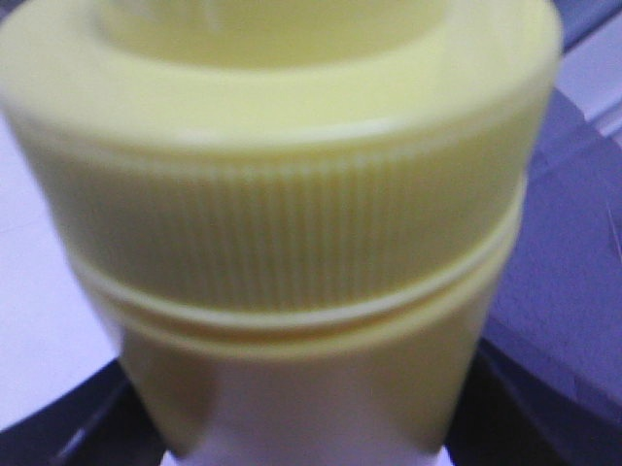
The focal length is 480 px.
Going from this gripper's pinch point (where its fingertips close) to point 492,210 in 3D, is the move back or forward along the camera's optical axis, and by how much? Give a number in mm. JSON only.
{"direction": "forward", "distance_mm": 174}

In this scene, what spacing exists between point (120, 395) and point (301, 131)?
0.048m

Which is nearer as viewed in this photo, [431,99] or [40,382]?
[431,99]

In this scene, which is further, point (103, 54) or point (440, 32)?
point (440, 32)

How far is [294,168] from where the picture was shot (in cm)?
6.7

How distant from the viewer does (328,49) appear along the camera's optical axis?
0.104 metres

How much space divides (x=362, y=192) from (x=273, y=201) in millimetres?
13

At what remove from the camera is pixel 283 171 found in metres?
0.066

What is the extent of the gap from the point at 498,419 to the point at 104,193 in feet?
0.234

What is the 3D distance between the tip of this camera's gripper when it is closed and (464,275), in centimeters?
14.8

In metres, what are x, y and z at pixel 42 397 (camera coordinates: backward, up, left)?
(-0.280, -0.102, 0.154)

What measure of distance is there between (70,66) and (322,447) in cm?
8.7

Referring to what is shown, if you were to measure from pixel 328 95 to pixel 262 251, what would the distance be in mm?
37

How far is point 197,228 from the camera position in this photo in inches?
2.49

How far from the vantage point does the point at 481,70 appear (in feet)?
0.743

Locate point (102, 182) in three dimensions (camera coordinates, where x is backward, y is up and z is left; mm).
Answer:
(-69, 6, 30)

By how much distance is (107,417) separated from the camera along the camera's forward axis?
69mm

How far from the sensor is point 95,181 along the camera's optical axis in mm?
70

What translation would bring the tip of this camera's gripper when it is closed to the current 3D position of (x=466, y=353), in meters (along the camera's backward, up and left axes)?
(0.028, 0.008, -0.026)

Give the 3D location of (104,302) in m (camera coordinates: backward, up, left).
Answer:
(-0.078, -0.013, 0.033)

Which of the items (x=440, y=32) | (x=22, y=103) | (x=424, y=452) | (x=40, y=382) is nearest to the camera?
(x=424, y=452)

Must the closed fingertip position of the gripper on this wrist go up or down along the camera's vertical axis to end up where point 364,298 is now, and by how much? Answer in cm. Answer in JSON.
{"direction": "up", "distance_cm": 2.0}

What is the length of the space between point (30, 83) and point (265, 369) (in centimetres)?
7.3

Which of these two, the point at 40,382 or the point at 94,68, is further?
the point at 40,382

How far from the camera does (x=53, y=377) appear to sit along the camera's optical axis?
0.290m

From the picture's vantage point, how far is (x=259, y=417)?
7.0 centimetres

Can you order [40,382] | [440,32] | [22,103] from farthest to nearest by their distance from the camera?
[40,382] → [440,32] → [22,103]
